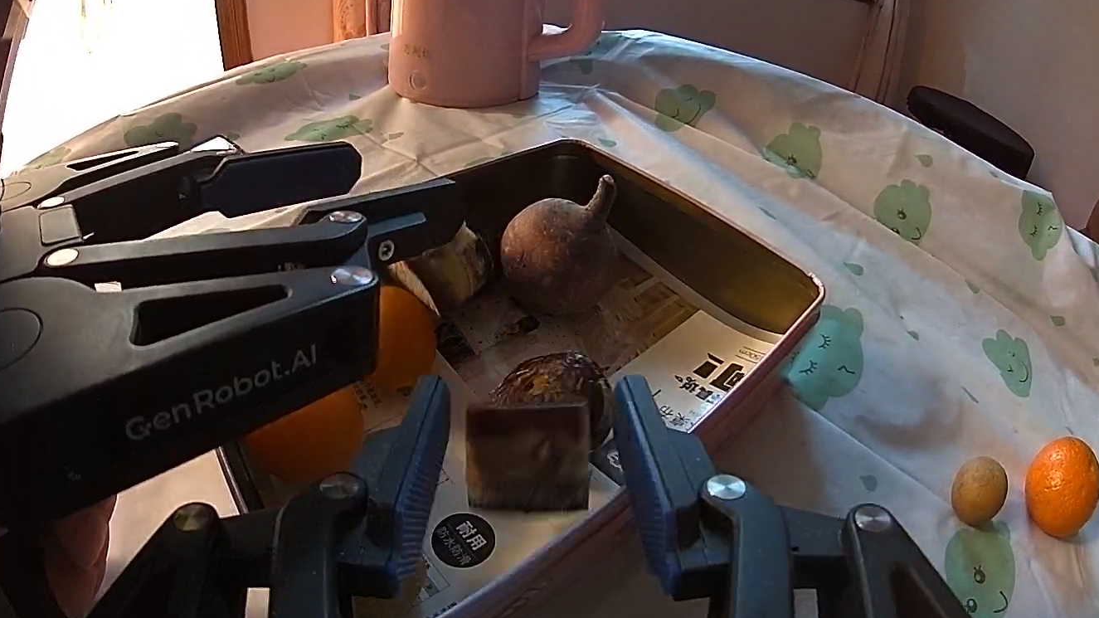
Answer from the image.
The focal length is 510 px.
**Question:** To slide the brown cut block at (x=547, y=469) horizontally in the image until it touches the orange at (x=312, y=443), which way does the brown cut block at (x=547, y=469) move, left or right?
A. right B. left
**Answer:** B. left

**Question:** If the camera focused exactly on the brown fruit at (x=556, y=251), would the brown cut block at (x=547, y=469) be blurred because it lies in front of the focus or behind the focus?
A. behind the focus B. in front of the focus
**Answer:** B. in front of the focus

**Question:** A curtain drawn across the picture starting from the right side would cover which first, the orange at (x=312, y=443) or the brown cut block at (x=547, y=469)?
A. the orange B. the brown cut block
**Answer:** B. the brown cut block

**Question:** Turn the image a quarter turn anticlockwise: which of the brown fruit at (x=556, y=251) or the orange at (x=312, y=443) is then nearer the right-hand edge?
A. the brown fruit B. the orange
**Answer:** B. the orange

